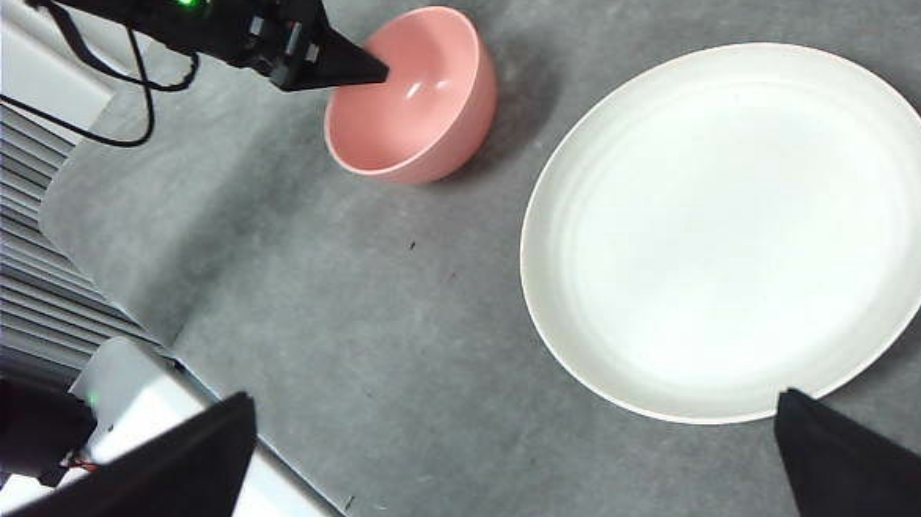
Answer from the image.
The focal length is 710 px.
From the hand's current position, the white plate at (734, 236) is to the right.
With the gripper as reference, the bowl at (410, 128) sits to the left.
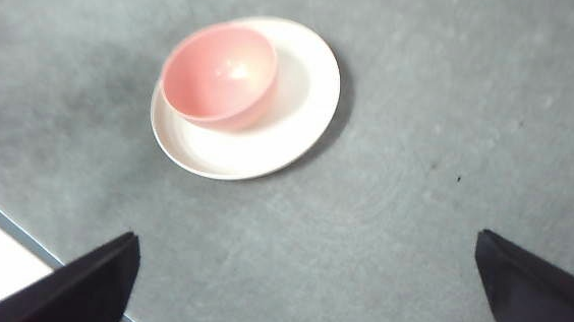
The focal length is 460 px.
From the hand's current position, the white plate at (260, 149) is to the left.
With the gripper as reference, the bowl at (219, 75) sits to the left.
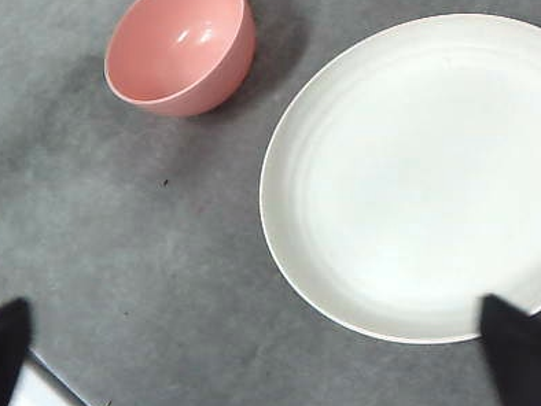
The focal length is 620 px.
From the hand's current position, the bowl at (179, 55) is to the left.
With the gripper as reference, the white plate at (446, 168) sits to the right.
